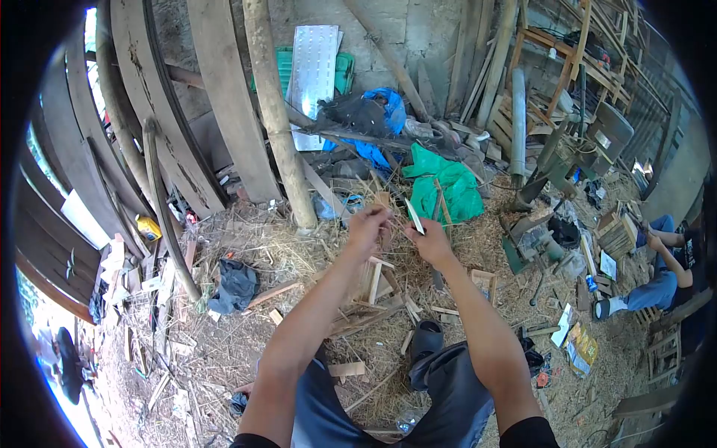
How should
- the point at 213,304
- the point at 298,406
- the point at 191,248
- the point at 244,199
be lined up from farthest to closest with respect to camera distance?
the point at 244,199, the point at 191,248, the point at 213,304, the point at 298,406

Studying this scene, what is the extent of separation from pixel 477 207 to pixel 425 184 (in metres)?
0.240

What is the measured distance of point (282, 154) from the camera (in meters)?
0.715

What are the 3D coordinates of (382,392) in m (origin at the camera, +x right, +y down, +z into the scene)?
(0.051, 0.549, 0.637)

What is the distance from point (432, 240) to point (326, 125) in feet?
2.223

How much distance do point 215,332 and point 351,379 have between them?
57.4 cm

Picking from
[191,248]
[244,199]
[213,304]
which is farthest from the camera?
[244,199]

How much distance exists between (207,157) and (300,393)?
108.5 cm

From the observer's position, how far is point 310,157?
1079mm

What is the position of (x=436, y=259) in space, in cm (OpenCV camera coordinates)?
(12.3, 5.1, 39.4)

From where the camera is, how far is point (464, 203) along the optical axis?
2.847 feet

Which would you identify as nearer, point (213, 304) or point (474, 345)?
point (474, 345)

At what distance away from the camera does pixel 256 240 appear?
0.946 m

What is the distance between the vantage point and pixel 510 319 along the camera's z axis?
0.748m

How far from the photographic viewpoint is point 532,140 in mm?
1193

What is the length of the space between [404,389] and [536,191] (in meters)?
0.877

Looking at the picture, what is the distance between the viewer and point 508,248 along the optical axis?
2.691 ft

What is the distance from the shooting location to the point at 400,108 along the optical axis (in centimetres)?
107.8

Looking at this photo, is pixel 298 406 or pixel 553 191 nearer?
pixel 298 406

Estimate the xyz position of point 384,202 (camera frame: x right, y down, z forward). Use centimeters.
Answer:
(6.7, -10.9, 89.8)

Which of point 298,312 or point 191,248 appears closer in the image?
point 298,312

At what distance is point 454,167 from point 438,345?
2.287 feet

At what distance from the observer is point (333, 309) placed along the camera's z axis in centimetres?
34.0
